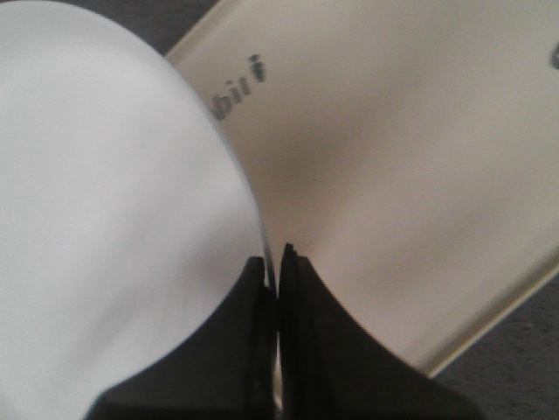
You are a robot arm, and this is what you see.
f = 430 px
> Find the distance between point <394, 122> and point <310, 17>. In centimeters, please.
About 8.6 cm apart.
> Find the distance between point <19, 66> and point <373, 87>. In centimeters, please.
About 18.5 cm apart.
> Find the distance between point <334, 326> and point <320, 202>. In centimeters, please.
About 18.6 cm apart.
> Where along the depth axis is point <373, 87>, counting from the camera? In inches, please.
10.3 in or so.
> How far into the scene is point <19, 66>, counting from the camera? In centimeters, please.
15.2 cm or so.
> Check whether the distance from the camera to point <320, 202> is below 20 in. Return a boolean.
true
